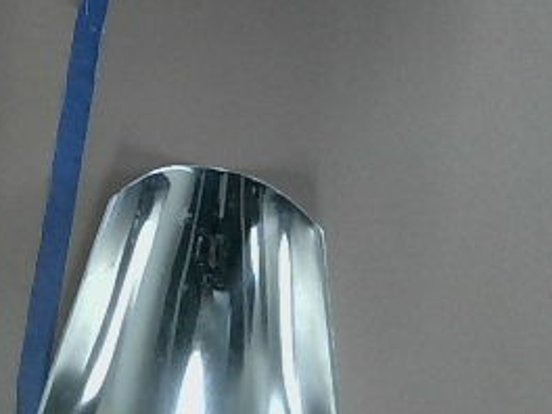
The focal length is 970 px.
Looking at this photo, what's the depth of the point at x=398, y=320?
34.8 cm
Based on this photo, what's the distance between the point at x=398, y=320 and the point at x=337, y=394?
3.3 cm
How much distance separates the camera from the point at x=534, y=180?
35.1 cm
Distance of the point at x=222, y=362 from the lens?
31.5 cm
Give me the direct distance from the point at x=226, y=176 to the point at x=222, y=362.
6.0 cm
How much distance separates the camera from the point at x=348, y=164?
33.9 cm
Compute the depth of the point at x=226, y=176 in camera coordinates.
32.2 cm
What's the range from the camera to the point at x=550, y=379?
36.0 cm
